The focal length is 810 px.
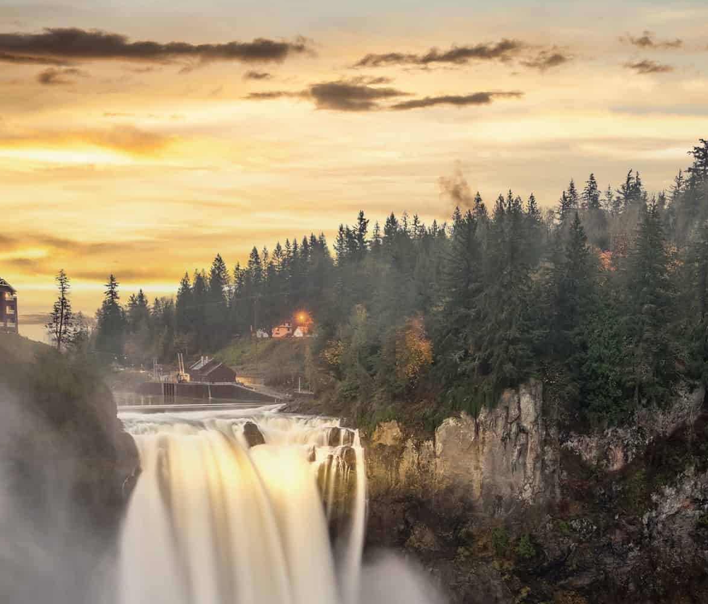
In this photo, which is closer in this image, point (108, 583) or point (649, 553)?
point (108, 583)

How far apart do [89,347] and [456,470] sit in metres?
21.6

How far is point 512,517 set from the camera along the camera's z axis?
45.1m

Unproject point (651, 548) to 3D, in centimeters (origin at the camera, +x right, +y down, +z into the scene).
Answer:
(1629, 1355, 4391)

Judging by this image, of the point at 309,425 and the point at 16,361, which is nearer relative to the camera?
the point at 16,361

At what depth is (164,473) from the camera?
4069 cm

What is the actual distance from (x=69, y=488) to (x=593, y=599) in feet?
94.5

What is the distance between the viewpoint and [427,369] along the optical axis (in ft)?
167

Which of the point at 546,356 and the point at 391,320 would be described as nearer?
the point at 546,356

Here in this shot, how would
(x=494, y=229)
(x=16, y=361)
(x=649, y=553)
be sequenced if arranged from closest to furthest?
(x=16, y=361)
(x=649, y=553)
(x=494, y=229)

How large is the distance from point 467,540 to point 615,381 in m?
12.3

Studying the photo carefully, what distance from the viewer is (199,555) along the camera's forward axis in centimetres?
3897

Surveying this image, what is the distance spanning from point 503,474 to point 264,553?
46.8 feet

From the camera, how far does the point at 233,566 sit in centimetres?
3936

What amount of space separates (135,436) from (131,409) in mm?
16938

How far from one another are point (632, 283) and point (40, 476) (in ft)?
109

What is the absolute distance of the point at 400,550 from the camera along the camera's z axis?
46254 millimetres

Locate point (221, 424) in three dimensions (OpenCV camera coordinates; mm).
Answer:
(-7608, 7055, 45591)

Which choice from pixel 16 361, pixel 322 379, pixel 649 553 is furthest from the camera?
pixel 322 379

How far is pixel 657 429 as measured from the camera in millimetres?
45148

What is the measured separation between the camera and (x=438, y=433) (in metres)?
46.8

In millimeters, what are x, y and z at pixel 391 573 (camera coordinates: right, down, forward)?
(2206, 15839, 45781)

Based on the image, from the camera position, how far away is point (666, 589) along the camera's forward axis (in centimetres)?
4349
